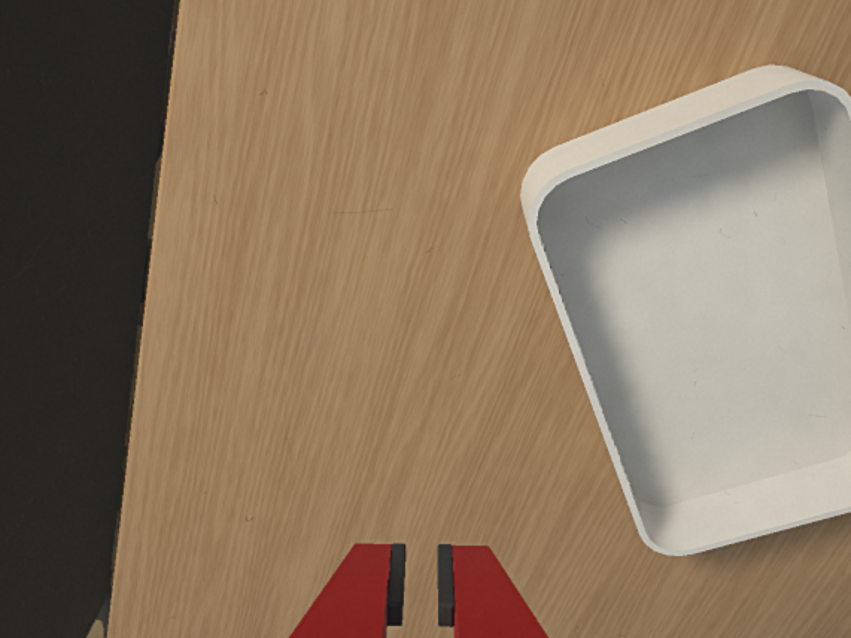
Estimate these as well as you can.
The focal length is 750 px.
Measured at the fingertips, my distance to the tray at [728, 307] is 22.3 centimeters.
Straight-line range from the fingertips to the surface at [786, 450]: 26.8 centimeters.
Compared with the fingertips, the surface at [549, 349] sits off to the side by 5.3 centimeters to the right.
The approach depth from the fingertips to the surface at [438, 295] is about 19.1 centimeters.
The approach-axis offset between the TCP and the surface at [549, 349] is 19.5 centimeters.
